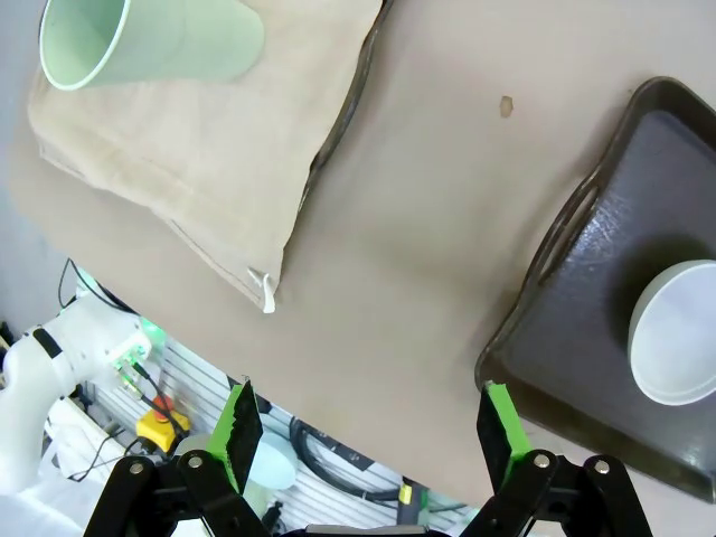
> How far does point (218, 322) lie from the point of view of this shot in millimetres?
Estimated at 391 mm.
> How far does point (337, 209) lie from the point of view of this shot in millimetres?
Estimated at 314 mm.
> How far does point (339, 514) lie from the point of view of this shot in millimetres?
Estimated at 679 mm.
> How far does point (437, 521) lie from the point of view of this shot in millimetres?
Estimated at 621 mm.
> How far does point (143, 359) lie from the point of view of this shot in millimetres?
Estimated at 626 mm.
